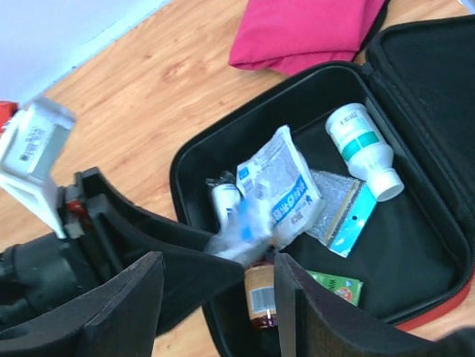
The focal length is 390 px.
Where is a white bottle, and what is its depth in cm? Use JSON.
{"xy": [366, 152], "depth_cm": 37.5}
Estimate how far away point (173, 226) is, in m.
0.302
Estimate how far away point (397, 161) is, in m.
0.372
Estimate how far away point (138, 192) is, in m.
0.568
